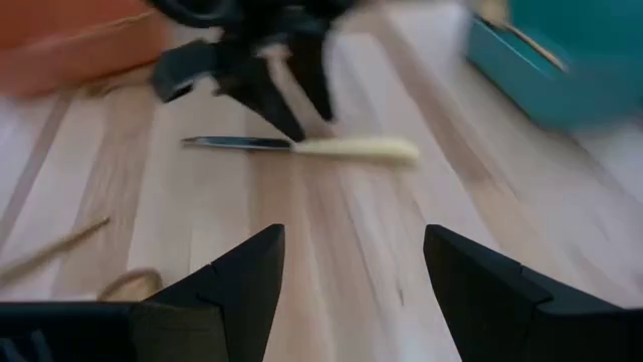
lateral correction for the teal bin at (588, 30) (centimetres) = right by 29
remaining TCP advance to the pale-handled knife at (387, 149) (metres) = 0.19
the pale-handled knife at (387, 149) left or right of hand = right
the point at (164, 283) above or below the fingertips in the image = below
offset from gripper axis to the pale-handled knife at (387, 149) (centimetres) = right by 4 / down by 2
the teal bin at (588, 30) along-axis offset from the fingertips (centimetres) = 31
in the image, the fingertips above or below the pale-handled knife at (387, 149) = below
